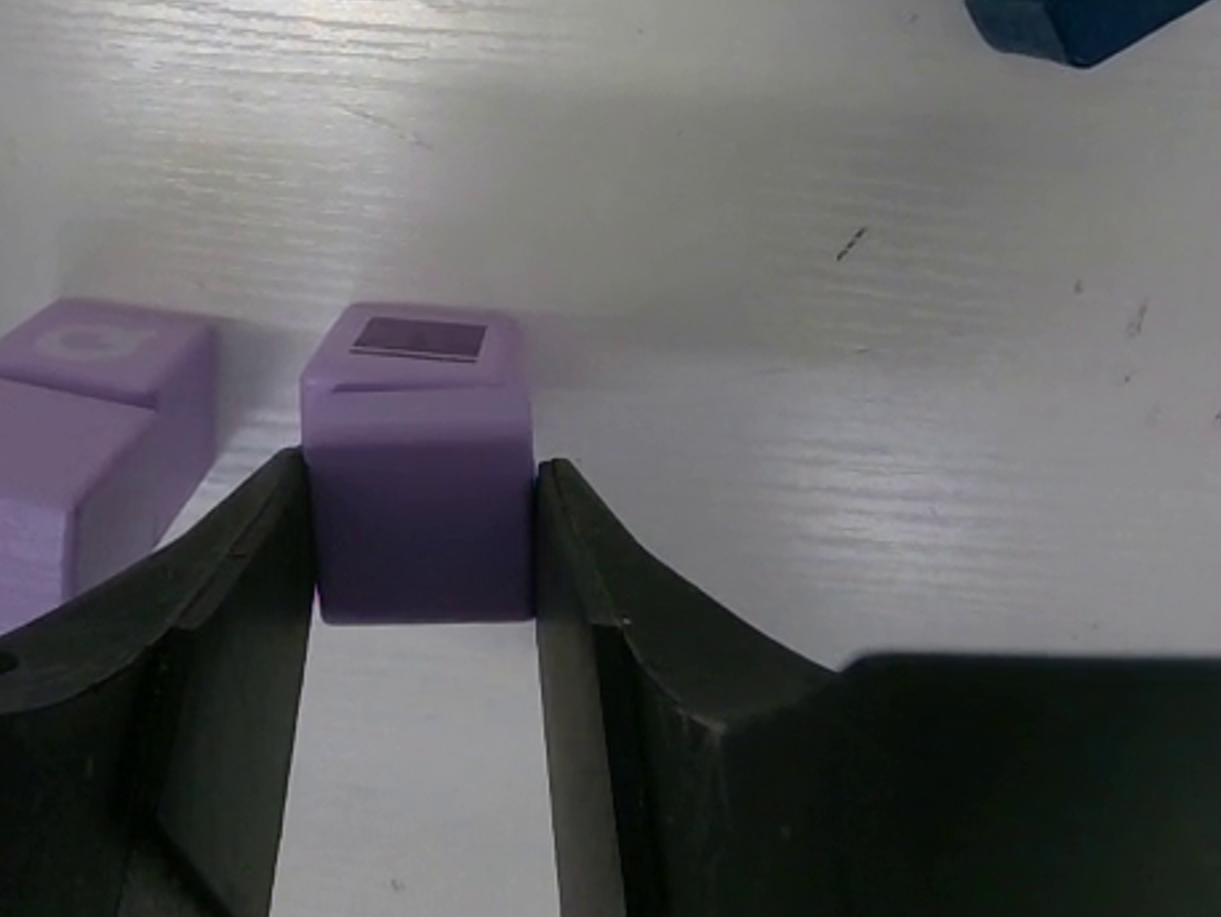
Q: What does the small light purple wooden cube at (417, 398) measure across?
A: Approximately 3.0 centimetres.
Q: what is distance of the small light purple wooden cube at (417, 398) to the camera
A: I'd estimate 14.2 centimetres.
